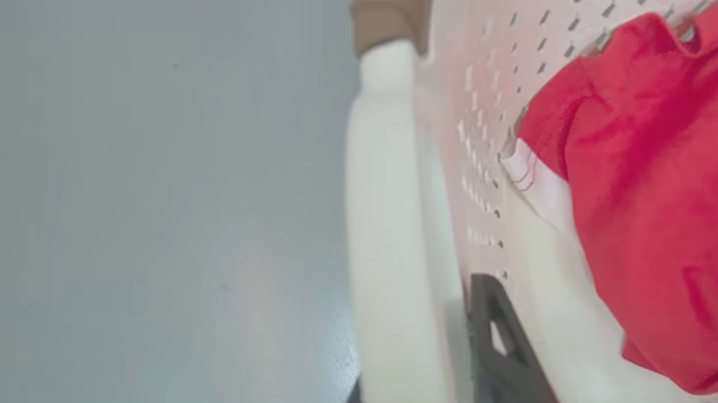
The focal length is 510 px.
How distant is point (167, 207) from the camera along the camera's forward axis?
0.33 meters

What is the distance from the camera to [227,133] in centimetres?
32.3

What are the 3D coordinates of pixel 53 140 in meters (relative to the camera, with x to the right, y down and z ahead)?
(-0.194, -0.038, 0.373)

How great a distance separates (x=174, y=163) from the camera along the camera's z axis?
332mm

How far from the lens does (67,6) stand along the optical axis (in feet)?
1.31

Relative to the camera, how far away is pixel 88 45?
1.266 feet

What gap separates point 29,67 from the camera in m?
0.39

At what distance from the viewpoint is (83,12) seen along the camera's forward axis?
1.308 ft

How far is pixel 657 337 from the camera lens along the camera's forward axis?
0.529 ft

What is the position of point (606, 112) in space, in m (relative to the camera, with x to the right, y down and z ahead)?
(0.092, -0.034, 0.182)

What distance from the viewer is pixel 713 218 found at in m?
0.16

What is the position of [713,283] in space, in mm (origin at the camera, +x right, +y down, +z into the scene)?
(126, 29, 162)
